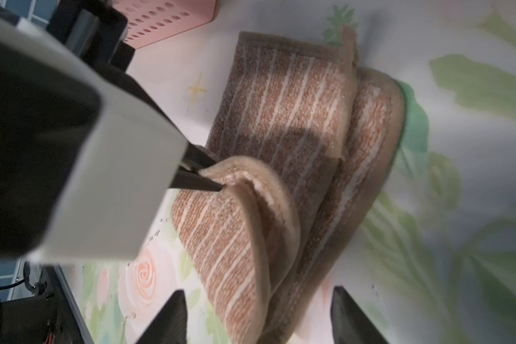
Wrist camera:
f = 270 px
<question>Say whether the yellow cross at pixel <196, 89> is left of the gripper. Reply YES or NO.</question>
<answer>YES</answer>
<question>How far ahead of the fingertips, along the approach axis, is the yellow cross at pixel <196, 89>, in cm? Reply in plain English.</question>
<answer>For the fingertips to be even with the yellow cross at pixel <196, 89>, the arm must advance 18.5 cm.</answer>
